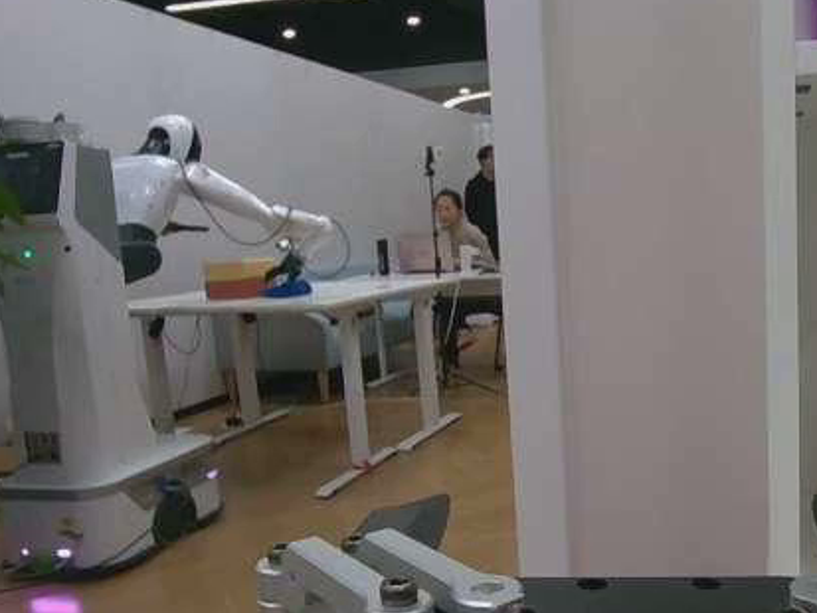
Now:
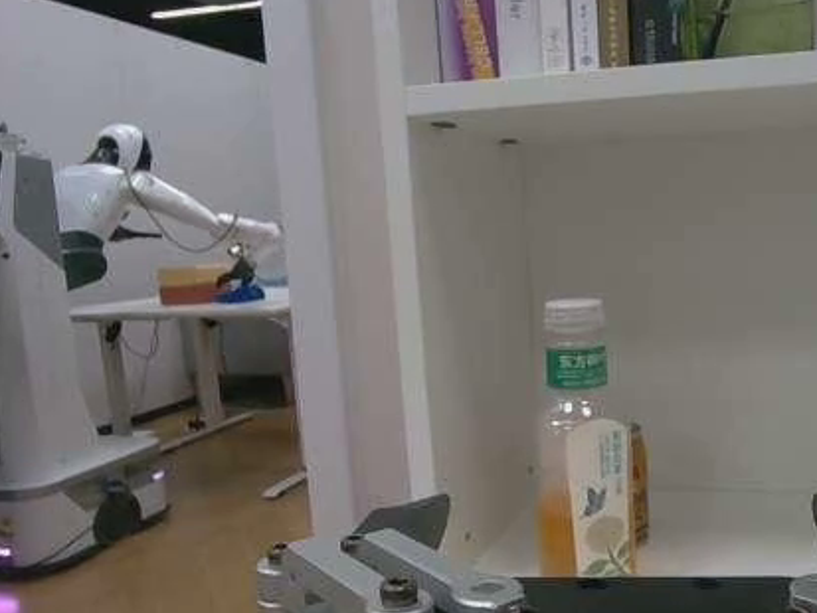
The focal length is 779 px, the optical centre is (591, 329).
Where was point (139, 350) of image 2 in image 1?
[183, 347]
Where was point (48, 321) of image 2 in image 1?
[107, 316]
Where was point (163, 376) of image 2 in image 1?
[198, 373]
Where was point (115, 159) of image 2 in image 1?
[166, 150]
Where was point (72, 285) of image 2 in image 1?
[128, 280]
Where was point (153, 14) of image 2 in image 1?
[168, 7]
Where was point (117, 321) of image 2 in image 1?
[161, 316]
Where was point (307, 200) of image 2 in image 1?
[531, 181]
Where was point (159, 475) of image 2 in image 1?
[213, 474]
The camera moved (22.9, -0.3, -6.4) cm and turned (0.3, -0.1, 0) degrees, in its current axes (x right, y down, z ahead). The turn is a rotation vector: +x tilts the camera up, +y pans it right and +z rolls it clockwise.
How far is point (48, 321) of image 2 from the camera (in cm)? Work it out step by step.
Match in image 1: (107, 316)
Lens distortion: small
With the camera's turn undone = (107, 316) rotated by (-0.3, 0.1, 0) degrees = (109, 320)
Shift in x = 109 - 48 = 61 px
Pixels from centre = 109 - 591 = -482 px
Depth = (focal length · move right - pixels from centre · move ahead) / shift = (779 · 22.9 - (-482) · (-6.4)) / 61 = (17839.1 - 3084.8) / 61 = 14754.3 / 61 = 241.9 cm
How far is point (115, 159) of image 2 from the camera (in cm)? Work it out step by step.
Match in image 1: (166, 150)
Lens distortion: small
With the camera's turn undone = (166, 150) rotated by (-0.3, 0.1, 0) degrees = (168, 154)
Shift in x = 168 - 115 = 53 px
Pixels from centre = 168 - 591 = -423 px
Depth = (focal length · move right - pixels from centre · move ahead) / shift = (779 · 22.9 - (-423) · (-6.4)) / 53 = (17839.1 - 2707.2) / 53 = 15131.9 / 53 = 285.5 cm
